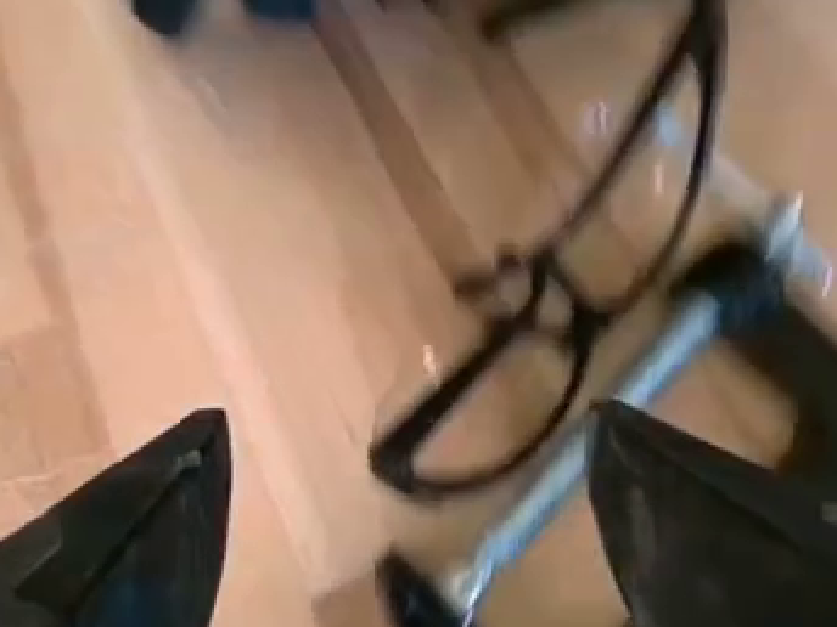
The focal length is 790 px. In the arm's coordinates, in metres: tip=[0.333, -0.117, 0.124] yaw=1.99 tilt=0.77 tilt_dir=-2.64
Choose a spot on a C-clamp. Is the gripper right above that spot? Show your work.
C-clamp: pixel (835, 409)
Spot straight below the gripper: (410, 551)
Gap right in the image ≈ 0.113 m
Gap up in the image ≈ 0.033 m
Image right, in the arm's axes = (cos(yaw), sin(yaw)) = (cos(1.99), sin(1.99)) = (-0.407, 0.913)
Image up, in the arm's axes = (-sin(yaw), cos(yaw)) = (-0.913, -0.407)
Move = gap right * image right + gap up * image up = 0.113 * (-0.407, 0.913) + 0.033 * (-0.913, -0.407) = (-0.076, 0.090) m
New position = tip + move = (0.333, -0.117) + (-0.076, 0.090) = (0.257, -0.027) m
Distance to move = sqrt((-0.076)^2 + 0.090^2) = 0.118 m
Lined up (within 0.02 m)? 0.118 >= 0.02, so no
